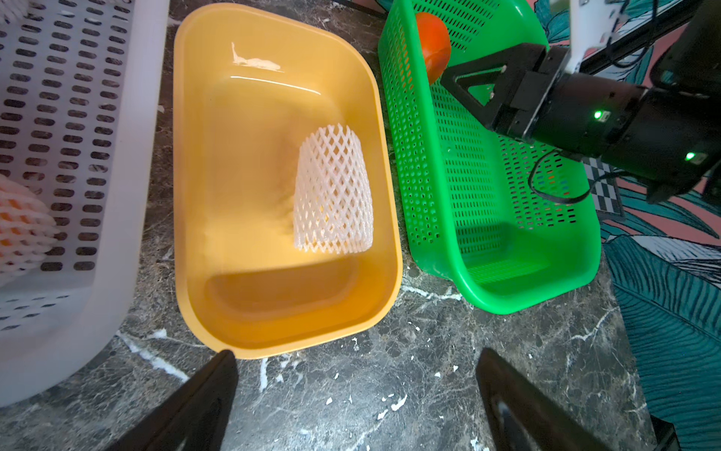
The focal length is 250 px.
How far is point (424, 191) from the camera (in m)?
0.25
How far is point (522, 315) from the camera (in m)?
0.38
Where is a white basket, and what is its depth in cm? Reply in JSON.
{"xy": [81, 55], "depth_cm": 20.2}
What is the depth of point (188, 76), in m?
0.18
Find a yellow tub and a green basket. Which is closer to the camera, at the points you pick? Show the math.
Yellow tub: pixel (271, 79), depth: about 25.8 cm
Green basket: pixel (516, 248), depth: about 37.4 cm
Depths: 25.8 < 37.4
Closer: yellow tub
